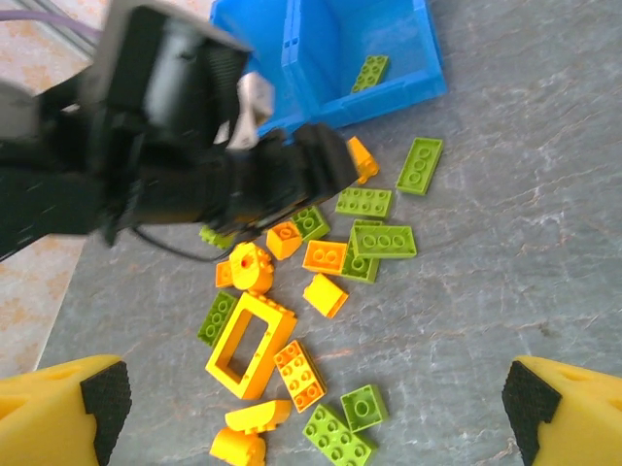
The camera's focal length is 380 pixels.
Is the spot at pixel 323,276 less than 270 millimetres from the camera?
no
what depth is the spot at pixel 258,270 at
441 millimetres
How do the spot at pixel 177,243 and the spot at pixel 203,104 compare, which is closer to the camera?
the spot at pixel 203,104
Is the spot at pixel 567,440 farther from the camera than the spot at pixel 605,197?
no
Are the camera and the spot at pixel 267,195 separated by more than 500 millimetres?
no
